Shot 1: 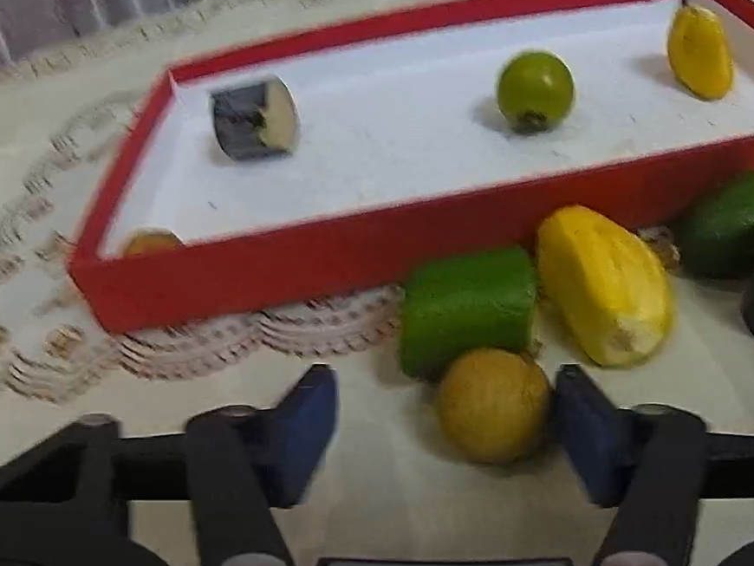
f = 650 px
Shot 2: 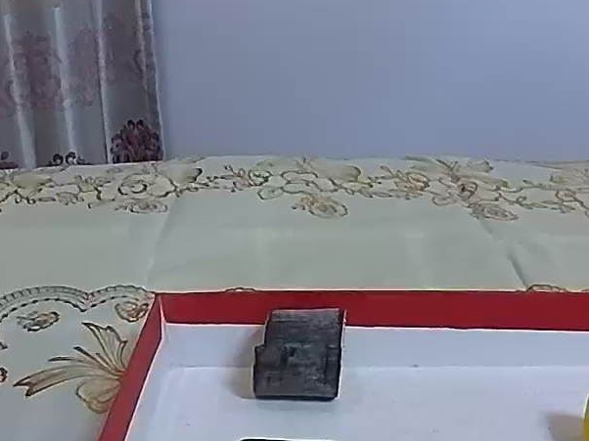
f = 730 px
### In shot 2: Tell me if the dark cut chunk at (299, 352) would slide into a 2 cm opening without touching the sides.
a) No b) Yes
a

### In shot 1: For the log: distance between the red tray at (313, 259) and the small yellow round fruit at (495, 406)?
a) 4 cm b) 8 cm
b

